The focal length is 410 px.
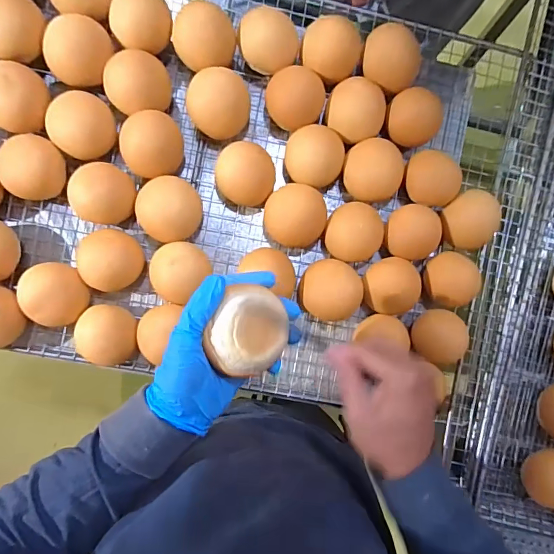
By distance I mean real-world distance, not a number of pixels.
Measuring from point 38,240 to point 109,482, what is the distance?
1.172 feet

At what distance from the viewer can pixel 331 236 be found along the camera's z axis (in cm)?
53.4

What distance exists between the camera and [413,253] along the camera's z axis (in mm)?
535

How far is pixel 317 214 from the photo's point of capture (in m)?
0.54

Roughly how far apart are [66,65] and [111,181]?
148 mm

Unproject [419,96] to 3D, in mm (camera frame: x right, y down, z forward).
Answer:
(184, -229, 547)

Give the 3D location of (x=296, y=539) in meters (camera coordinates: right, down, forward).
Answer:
(0.014, 0.197, 0.285)

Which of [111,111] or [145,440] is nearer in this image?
[145,440]

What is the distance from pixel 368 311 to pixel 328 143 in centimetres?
22.7

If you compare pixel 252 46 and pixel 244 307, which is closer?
pixel 244 307

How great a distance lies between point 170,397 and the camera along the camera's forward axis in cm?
31.6

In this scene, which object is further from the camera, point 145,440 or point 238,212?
point 238,212

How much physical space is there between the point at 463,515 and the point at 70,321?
0.49m

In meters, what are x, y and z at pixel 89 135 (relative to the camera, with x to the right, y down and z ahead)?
(-0.234, -0.174, 0.536)

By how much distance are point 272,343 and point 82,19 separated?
0.46 meters

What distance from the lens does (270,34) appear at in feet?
1.78

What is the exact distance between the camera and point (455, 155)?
590mm

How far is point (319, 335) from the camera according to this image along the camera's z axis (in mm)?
557

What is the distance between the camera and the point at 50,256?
0.55m

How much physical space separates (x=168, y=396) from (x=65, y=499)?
0.378 ft

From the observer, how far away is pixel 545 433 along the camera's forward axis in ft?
1.72
